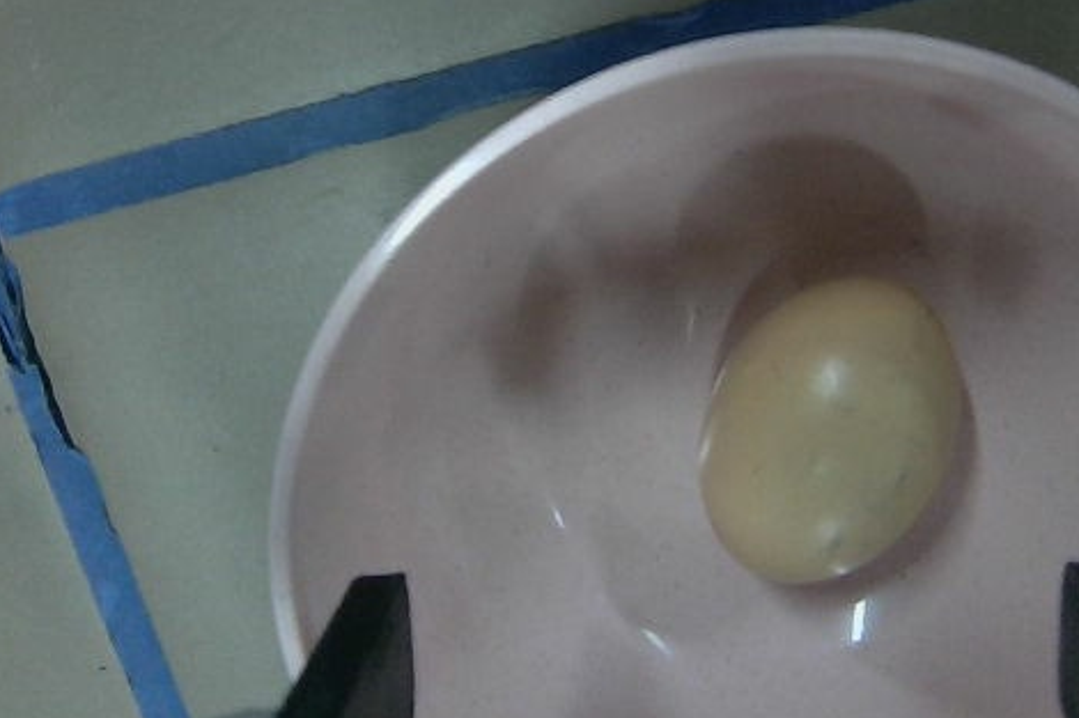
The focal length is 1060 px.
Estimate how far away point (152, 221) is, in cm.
20.7
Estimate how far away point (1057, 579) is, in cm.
18.8
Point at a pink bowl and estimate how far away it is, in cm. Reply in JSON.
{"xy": [492, 436], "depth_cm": 19.6}
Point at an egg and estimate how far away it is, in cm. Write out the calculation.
Pixel: (839, 395)
Endpoints: (719, 539), (938, 320)
Span in pixels = sqrt((938 - 719)^2 + (539 - 320)^2) = 310 px
Physical span: about 5.5 cm
Depth = focal length * physical span / span in pixels = 1060 * 5.5 / 310 = 18.8 cm
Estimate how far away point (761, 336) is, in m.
0.19
